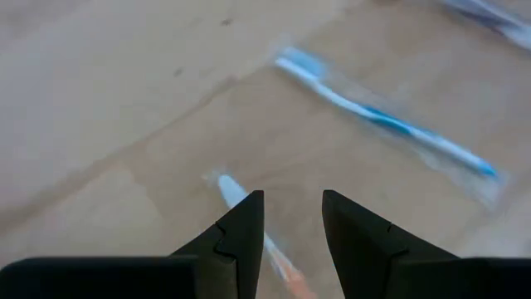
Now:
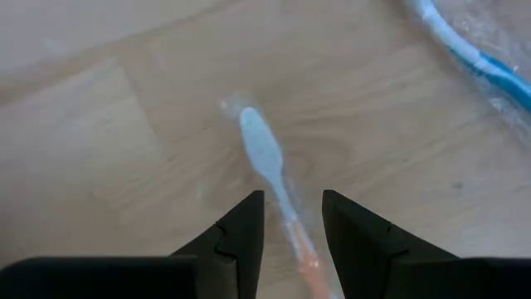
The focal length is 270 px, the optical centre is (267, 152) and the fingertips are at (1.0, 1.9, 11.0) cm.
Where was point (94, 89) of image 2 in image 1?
[107, 186]
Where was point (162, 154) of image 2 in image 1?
[163, 222]
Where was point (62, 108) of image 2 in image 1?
[82, 206]
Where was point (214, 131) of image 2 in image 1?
[200, 197]
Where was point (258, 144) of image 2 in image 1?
[236, 199]
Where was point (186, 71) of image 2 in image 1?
[173, 159]
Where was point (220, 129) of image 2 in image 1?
[204, 194]
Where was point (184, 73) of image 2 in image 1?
[172, 161]
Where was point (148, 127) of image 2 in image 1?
[151, 204]
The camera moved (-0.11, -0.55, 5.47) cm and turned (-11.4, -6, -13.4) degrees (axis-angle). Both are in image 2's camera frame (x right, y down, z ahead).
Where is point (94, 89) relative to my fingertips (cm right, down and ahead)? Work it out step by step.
Match in image 1: (107, 186)
Lens distortion: small
Without the rotation = (107, 186) rotated by (11.4, 6, 13.4) degrees = (145, 99)
Shift in x = 145 - 94 = 51 px
Pixels from centre = 145 - 267 = -122 px
Depth = (focal length × move right - pixels from centre × move ahead) / shift = (270 × (-0.11) - (-122) × 5.47) / 51 = (-29.7 - (-667.34)) / 51 = 637.64 / 51 = 12.5 cm
Right of the camera = (x - centre x) × depth / focal length = (94 - 267) × 12.5 / 270 = -8.0 cm
Down from the camera = (y - centre y) × depth / focal length = (89 - 152) × 12.5 / 270 = -2.9 cm
From the fingertips = (right, down, depth) - fingertips = (-8.0, -2.9, 12.5) - (1.0, 1.9, 11.0) = (-9.0, -4.8, 1.5) cm
Between the fingers? no
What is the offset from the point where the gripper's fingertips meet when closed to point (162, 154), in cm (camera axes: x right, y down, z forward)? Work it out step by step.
Match in image 1: (163, 222)
Lens distortion: small
Without the rotation = (163, 222) rotated by (11.4, 6, 13.4) degrees = (190, 145)
Shift in x = 190 - 162 = 28 px
Pixels from centre = 190 - 267 = -77 px
Depth = (focal length × move right - pixels from centre × move ahead) / shift = (270 × (-0.11) - (-77) × 5.47) / 28 = (-29.7 - (-421.19)) / 28 = 391.49 / 28 = 14.0 cm
Right of the camera = (x - centre x) × depth / focal length = (162 - 267) × 14.0 / 270 = -5.4 cm
Down from the camera = (y - centre y) × depth / focal length = (154 - 152) × 14.0 / 270 = 0.1 cm
From the fingertips = (right, down, depth) - fingertips = (-5.4, 0.1, 14.0) - (1.0, 1.9, 11.0) = (-6.4, -1.8, 3.0) cm
Between the fingers? no
